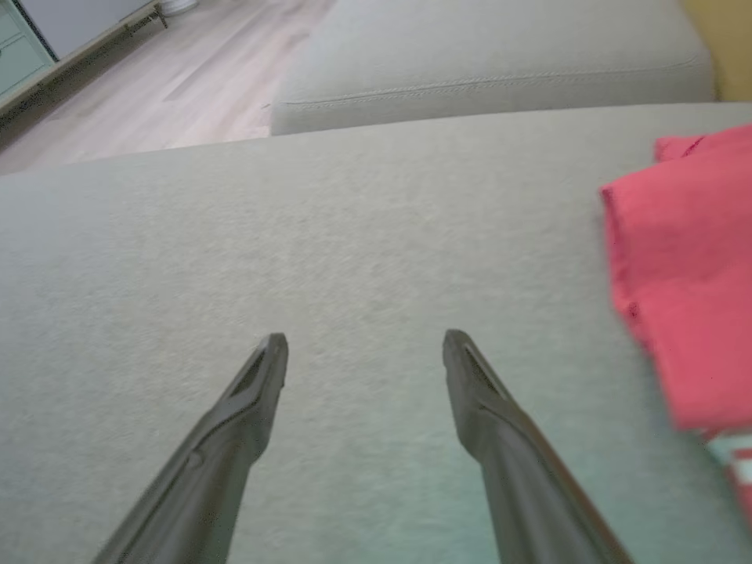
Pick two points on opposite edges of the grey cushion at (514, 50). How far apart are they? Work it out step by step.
Real size ≈ 48.9 cm
Opposite edges: (291, 68), (697, 37)
Size in the image = √((697 - 291)² + (68 - 37)²) = 407 px
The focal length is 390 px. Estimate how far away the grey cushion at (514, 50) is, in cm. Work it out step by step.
Distance from the camera = focal length × real size / size in the image = 390 × 48.9 / 407 = 46.9 cm
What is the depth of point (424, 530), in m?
0.139
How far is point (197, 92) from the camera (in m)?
1.573
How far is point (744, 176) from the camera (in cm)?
15.0
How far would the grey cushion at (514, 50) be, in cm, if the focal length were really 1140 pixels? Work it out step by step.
Distance from the camera = focal length × real size / size in the image = 1140 × 48.9 / 407 = 137.0 cm
